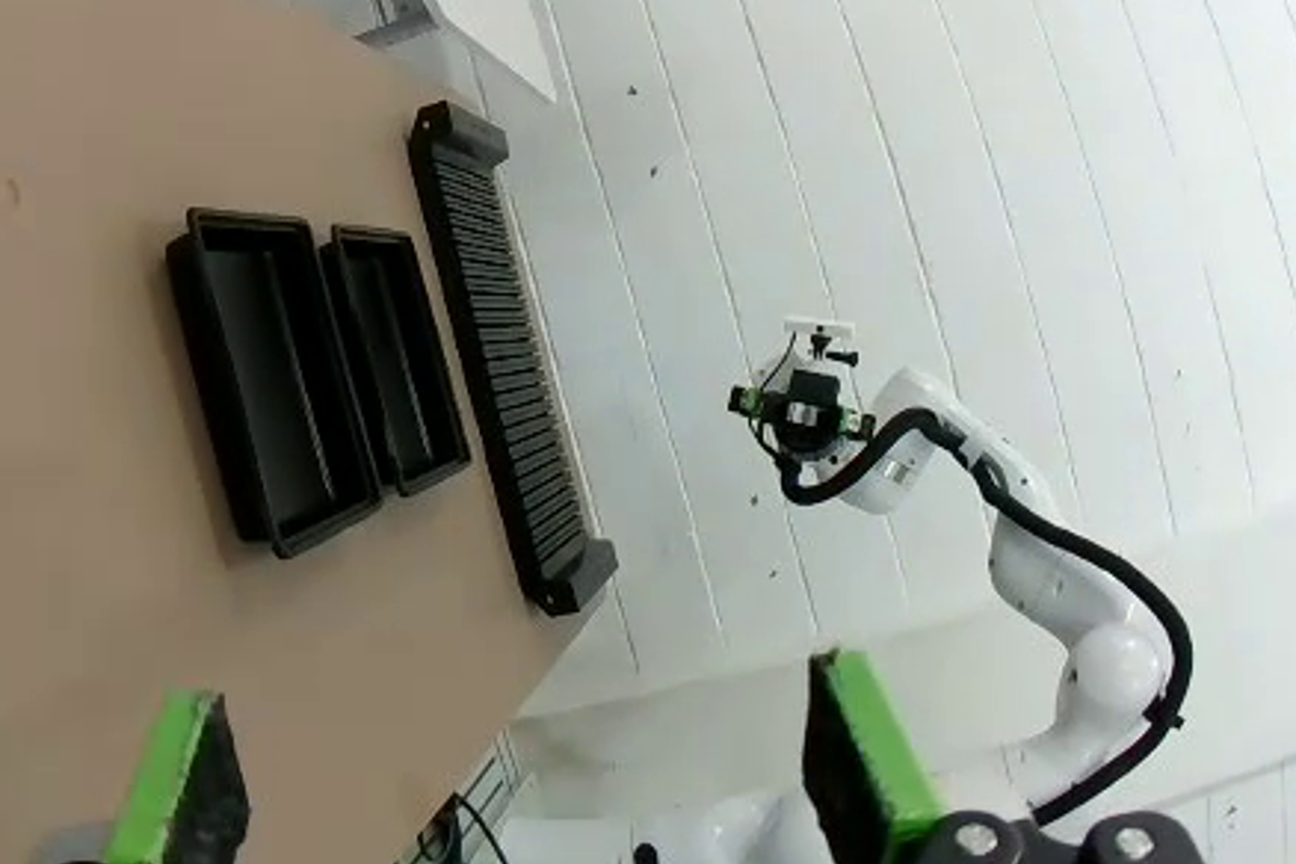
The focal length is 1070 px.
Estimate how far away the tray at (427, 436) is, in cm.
77.4
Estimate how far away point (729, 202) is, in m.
2.117
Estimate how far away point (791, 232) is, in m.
2.084
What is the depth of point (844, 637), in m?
2.032
